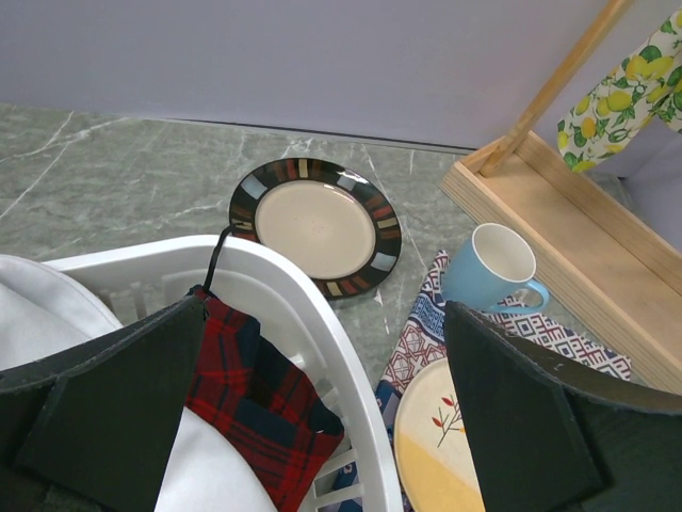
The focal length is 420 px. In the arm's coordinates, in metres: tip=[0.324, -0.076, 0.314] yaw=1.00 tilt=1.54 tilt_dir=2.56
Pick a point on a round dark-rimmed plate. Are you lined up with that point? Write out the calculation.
Round dark-rimmed plate: at (309, 208)
Spot straight below the gripper: (267, 421)
Offset right in the image ≈ 0.039 m
Offset up in the image ≈ 0.320 m
Image right, in the arm's axes = (cos(yaw), sin(yaw)) = (cos(1.00), sin(1.00)) = (0.540, 0.841)
Image up, in the arm's axes = (-sin(yaw), cos(yaw)) = (-0.841, 0.540)
Move = offset right × image right + offset up × image up = 0.039 × (0.540, 0.841) + 0.320 × (-0.841, 0.540) = (-0.248, 0.206) m
New position = tip + move = (0.324, -0.076) + (-0.248, 0.206) = (0.076, 0.130) m
Distance to move = √((-0.248)² + 0.206²) = 0.322 m
Lined up (within 0.02 m)? 0.322 ≥ 0.02, so no
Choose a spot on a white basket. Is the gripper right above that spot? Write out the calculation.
White basket: at (257, 280)
Spot straight below the gripper: (267, 421)
Offset right in the image ≈ -0.018 m
Offset up in the image ≈ 0.112 m
Image right, in the arm's axes = (cos(yaw), sin(yaw)) = (cos(1.00), sin(1.00)) = (0.540, 0.841)
Image up, in the arm's axes = (-sin(yaw), cos(yaw)) = (-0.841, 0.540)
Move = offset right × image right + offset up × image up = -0.018 × (0.540, 0.841) + 0.112 × (-0.841, 0.540) = (-0.104, 0.045) m
New position = tip + move = (0.324, -0.076) + (-0.104, 0.045) = (0.220, -0.031) m
Distance to move = √((-0.104)² + 0.045²) = 0.113 m
Lined up (within 0.02 m)? 0.113 ≥ 0.02, so no
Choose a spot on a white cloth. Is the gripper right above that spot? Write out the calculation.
White cloth: at (50, 315)
Spot straight below the gripper: (267, 421)
Offset right in the image ≈ -0.132 m
Offset up in the image ≈ 0.039 m
Image right, in the arm's axes = (cos(yaw), sin(yaw)) = (cos(1.00), sin(1.00)) = (0.540, 0.841)
Image up, in the arm's axes = (-sin(yaw), cos(yaw)) = (-0.841, 0.540)
Move = offset right × image right + offset up × image up = -0.132 × (0.540, 0.841) + 0.039 × (-0.841, 0.540) = (-0.104, -0.090) m
New position = tip + move = (0.324, -0.076) + (-0.104, -0.090) = (0.220, -0.166) m
Distance to move = √((-0.104)² + (-0.090)²) = 0.138 m
Lined up (within 0.02 m)? 0.138 ≥ 0.02, so no
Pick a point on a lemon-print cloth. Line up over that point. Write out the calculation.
Lemon-print cloth: at (643, 88)
Spot straight below the gripper: (267, 421)
Offset right in the image ≈ 0.319 m
Offset up in the image ≈ 0.312 m
Image right, in the arm's axes = (cos(yaw), sin(yaw)) = (cos(1.00), sin(1.00)) = (0.540, 0.841)
Image up, in the arm's axes = (-sin(yaw), cos(yaw)) = (-0.841, 0.540)
Move = offset right × image right + offset up × image up = 0.319 × (0.540, 0.841) + 0.312 × (-0.841, 0.540) = (-0.090, 0.437) m
New position = tip + move = (0.324, -0.076) + (-0.090, 0.437) = (0.234, 0.361) m
Distance to move = √((-0.090)² + 0.437²) = 0.446 m
Lined up before moving (within 0.02 m)? 0.446 ≥ 0.02, so no
